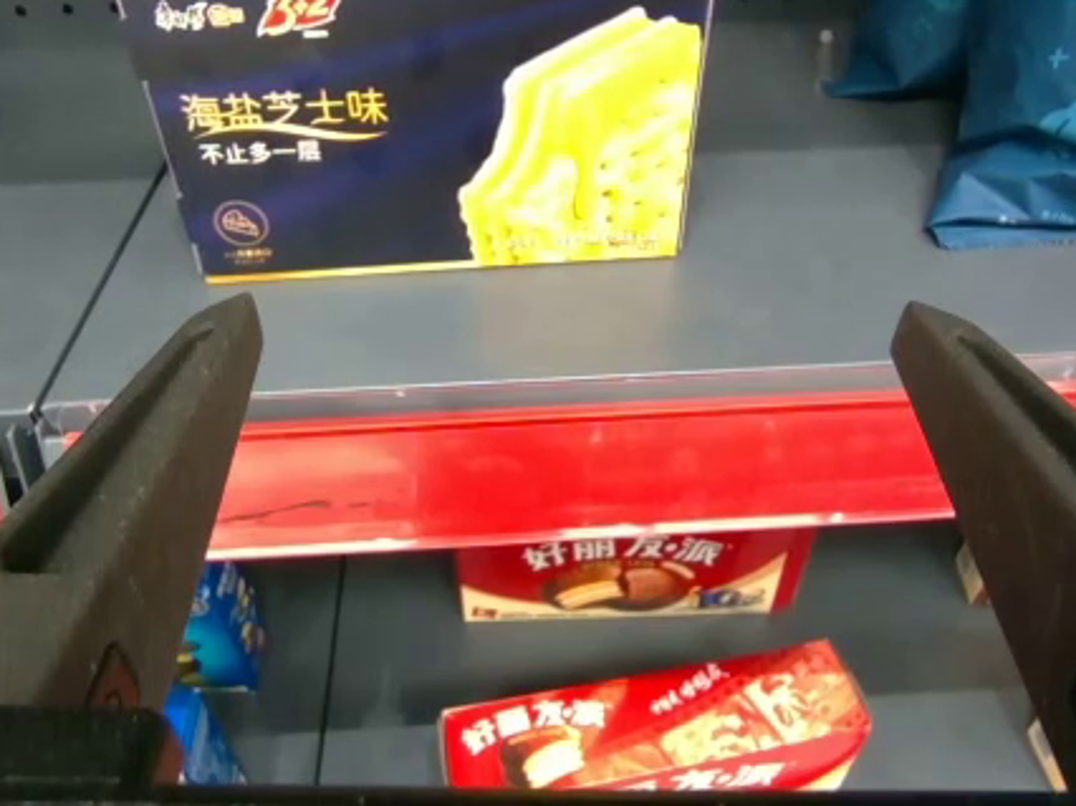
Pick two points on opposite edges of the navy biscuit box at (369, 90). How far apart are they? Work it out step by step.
Real size ≈ 16.9 cm
Opposite edges: (150, 102), (700, 72)
Size in the image = √((700 - 150)² + (102 - 72)²) = 551 px
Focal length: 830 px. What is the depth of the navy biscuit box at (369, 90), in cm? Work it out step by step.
Distance = focal length · real size / size in the image = 830 · 16.9 / 551 = 25.5 cm
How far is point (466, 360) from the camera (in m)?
0.25
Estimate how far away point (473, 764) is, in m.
0.46
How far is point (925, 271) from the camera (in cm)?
27.7
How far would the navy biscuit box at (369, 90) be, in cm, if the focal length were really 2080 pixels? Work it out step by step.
Distance = focal length · real size / size in the image = 2080 · 16.9 / 551 = 63.8 cm
